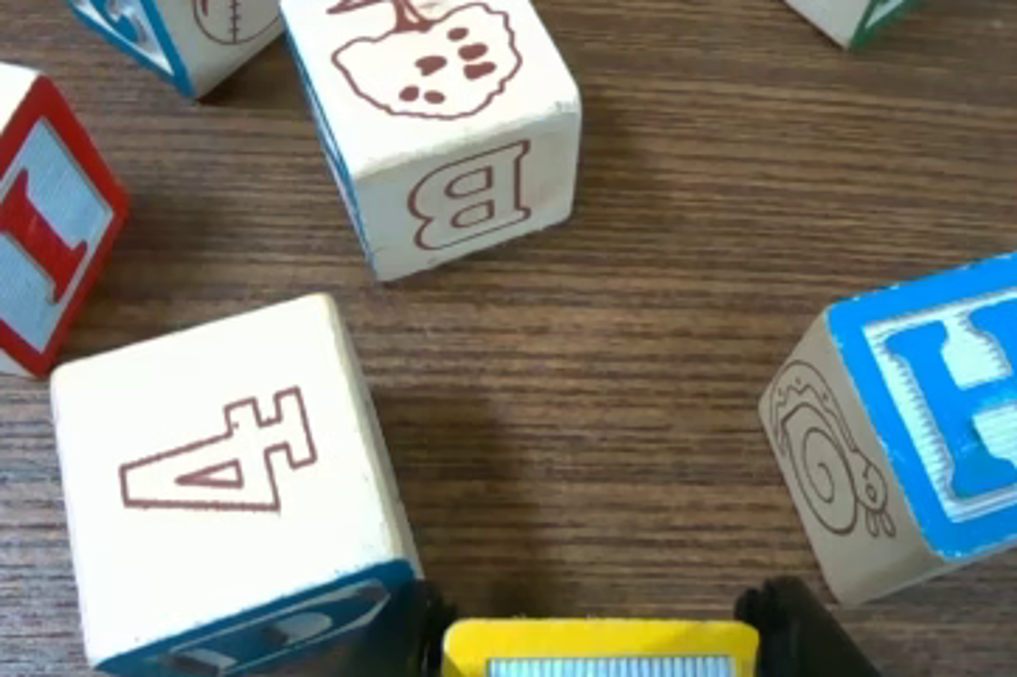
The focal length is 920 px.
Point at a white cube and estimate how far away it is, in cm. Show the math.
Position in the image: (434, 74)
Edges: (325, 143), (562, 64)
Size in the image = √((562 - 325)² + (143 - 64)²) = 250 px
Actual size ≈ 3.0 cm
Distance = focal length · actual size / size in the image = 920 · 3.0 / 250 = 11.0 cm
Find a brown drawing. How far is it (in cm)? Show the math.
Position in the image: (192, 476)
Edges: (123, 489), (314, 441)
Size in the image = √((314 - 123)² + (489 - 441)²) = 197 px
Actual size ≈ 1.8 cm
Distance = focal length · actual size / size in the image = 920 · 1.8 / 197 = 8.4 cm
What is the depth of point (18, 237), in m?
0.109
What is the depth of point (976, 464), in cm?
9.5
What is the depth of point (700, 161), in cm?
14.7
